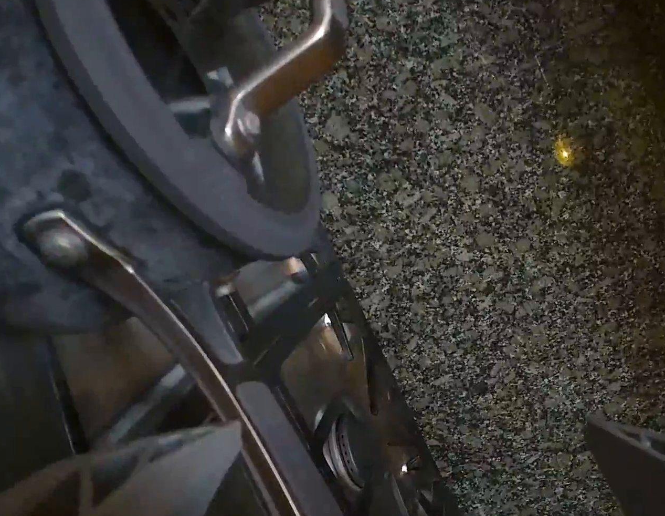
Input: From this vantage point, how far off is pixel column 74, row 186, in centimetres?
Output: roughly 13.3 centimetres
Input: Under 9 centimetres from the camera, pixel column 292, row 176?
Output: no
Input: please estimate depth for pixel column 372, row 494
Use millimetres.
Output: roughly 412 millimetres
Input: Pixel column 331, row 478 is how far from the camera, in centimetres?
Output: roughly 35.9 centimetres
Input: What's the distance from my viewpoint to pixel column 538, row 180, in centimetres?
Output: roughly 55.6 centimetres
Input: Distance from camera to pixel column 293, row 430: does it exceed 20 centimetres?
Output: no
